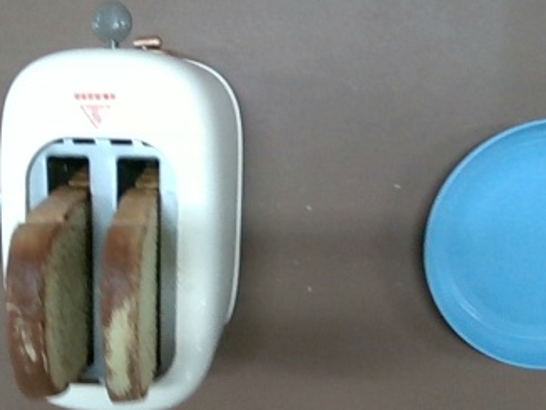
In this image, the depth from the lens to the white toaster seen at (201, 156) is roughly 14.6 inches.
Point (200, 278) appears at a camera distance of 14.9 inches.
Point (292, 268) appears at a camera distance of 21.2 inches.
